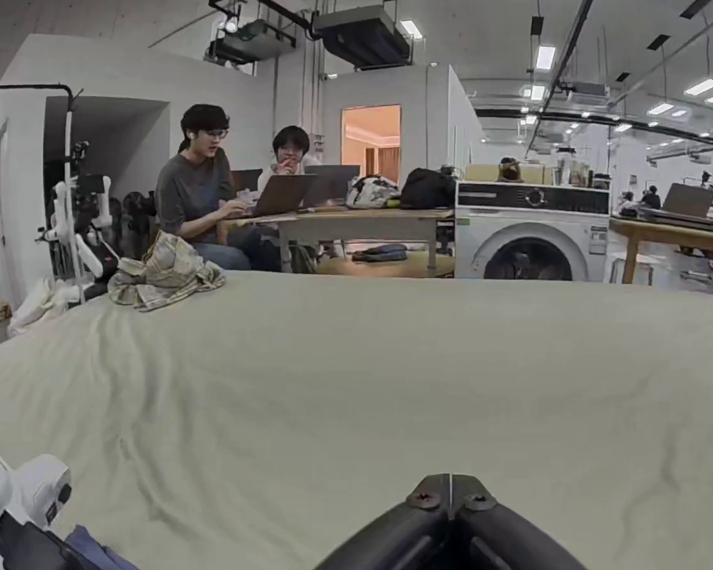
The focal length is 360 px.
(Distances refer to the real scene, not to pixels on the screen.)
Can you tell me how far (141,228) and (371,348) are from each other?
189.07 inches

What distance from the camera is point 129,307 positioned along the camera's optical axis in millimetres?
876

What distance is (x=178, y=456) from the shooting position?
326 millimetres

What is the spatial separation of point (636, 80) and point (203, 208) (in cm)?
838.0

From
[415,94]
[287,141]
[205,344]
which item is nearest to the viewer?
[205,344]

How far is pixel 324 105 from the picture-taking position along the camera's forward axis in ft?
20.25

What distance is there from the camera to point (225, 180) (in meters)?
1.88

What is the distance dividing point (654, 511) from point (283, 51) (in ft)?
22.55

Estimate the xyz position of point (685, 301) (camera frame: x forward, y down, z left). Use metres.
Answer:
(0.660, 0.022, -0.837)

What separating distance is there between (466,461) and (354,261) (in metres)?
1.82

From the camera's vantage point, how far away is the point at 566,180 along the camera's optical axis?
120.1 cm

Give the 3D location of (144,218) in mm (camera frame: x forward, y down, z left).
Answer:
(4262, -896, 2800)

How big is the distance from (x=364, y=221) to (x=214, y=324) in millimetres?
890

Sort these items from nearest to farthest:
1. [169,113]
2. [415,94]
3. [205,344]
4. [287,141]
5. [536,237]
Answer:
[205,344] → [536,237] → [287,141] → [169,113] → [415,94]

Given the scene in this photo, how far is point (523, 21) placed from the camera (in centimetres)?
535.5

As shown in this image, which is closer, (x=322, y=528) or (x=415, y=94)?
(x=322, y=528)

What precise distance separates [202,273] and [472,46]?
7581 millimetres

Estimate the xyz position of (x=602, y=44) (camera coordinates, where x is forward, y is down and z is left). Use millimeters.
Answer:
(5234, -5266, -4638)

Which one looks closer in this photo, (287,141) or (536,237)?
(536,237)

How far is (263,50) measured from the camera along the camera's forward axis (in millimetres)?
5233

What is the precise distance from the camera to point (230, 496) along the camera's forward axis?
0.27m

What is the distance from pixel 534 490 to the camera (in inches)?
9.36

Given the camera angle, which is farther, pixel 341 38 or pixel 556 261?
pixel 341 38
